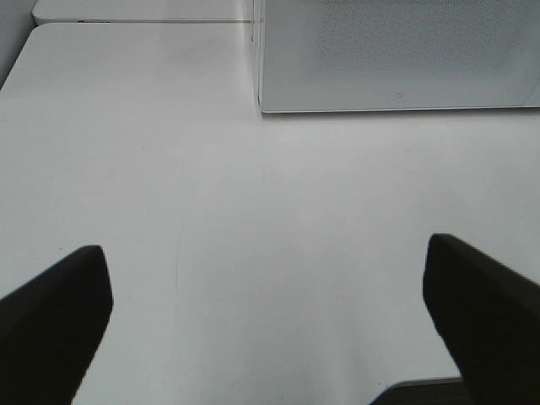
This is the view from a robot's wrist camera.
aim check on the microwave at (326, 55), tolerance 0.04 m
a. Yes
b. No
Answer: b. No
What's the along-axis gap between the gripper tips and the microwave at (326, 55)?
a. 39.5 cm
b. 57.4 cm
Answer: a. 39.5 cm
